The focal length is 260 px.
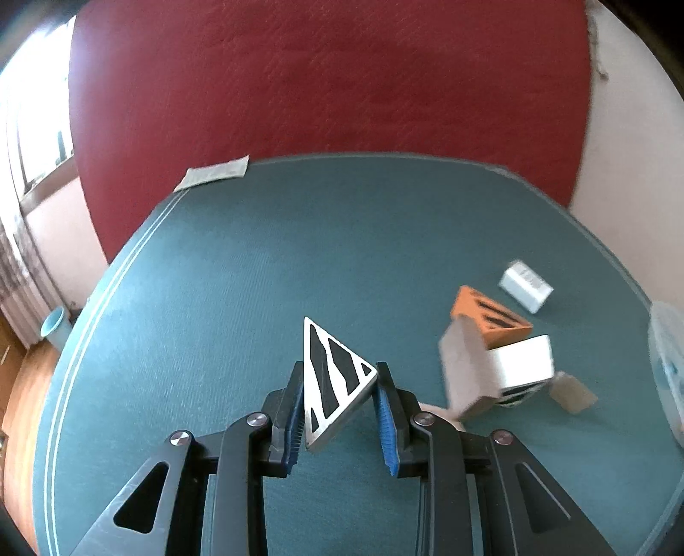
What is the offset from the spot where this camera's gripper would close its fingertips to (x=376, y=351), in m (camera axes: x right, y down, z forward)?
(0.023, -0.002, 0.036)

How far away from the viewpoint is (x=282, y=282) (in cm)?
21.3

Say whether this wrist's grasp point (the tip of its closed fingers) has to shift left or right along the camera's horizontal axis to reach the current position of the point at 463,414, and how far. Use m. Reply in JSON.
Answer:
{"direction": "right", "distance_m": 0.066}

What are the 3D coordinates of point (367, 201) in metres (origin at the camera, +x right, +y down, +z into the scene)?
(0.033, -0.125, 0.322)

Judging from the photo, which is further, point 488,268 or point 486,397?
point 488,268

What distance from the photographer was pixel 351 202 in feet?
1.050

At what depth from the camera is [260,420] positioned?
0.074 meters

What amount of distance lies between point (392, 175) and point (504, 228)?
0.654 feet

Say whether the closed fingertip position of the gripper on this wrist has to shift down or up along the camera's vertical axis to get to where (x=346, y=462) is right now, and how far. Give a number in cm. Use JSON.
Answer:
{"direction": "down", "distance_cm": 4.8}

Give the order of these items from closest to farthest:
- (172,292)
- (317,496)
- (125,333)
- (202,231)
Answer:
1. (317,496)
2. (125,333)
3. (172,292)
4. (202,231)

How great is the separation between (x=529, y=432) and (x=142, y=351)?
27.9cm

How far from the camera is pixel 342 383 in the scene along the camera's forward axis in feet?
0.317

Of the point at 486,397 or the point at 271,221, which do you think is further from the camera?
the point at 271,221

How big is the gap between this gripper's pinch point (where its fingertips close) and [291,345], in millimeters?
51

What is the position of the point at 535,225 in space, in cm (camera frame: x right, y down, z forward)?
(29.0, -11.0, 30.6)

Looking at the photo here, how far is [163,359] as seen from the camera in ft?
0.518

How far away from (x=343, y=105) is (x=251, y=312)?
0.543 m

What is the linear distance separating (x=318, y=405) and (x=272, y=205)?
29.0 cm

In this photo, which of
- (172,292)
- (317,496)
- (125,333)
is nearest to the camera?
(317,496)

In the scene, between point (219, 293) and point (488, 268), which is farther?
point (488, 268)

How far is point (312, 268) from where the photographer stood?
225 mm

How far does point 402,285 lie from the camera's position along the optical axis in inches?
8.26

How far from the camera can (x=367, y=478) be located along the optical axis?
11.1 centimetres

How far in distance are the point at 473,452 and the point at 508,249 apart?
263 mm

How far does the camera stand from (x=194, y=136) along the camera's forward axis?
1.528 ft

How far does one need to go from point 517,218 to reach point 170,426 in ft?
1.491

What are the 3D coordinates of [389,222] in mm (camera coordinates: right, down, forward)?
(54, -86, 284)
